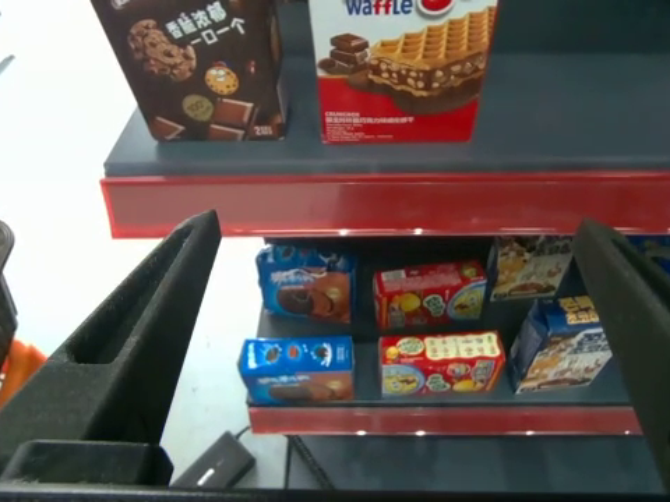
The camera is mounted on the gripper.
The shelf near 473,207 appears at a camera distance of 265 mm.
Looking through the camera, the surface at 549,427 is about 554 mm away.
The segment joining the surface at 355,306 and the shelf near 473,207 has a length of 312 mm.
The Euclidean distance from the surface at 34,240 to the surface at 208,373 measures 671 mm.
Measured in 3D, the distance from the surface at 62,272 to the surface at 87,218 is 193 mm.
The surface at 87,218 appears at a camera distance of 1331 mm.
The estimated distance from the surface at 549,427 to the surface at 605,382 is 88 mm.
